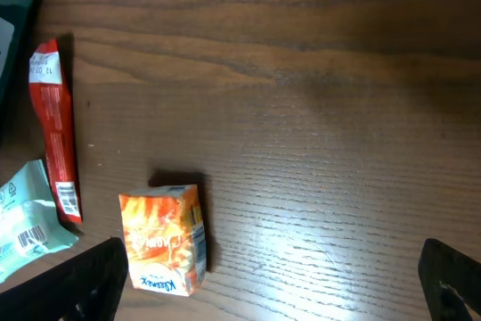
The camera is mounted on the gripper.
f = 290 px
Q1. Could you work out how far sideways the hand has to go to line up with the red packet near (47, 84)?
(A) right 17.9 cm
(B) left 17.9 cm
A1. (B)

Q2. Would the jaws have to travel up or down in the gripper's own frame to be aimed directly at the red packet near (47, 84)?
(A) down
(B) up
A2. (B)

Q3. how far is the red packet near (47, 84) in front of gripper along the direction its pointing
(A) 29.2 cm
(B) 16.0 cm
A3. (B)

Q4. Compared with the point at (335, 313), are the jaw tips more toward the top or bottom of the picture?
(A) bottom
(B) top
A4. (B)

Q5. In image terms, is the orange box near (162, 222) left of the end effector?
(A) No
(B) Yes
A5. (B)

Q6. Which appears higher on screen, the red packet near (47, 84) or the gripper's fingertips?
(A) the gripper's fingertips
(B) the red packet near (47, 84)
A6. (B)

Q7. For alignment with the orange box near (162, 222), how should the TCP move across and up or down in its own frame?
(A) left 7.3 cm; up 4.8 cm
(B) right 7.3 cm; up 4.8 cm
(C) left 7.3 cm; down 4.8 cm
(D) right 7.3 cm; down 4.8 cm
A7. (C)

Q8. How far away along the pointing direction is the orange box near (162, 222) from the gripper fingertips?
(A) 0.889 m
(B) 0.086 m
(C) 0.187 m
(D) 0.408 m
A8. (B)

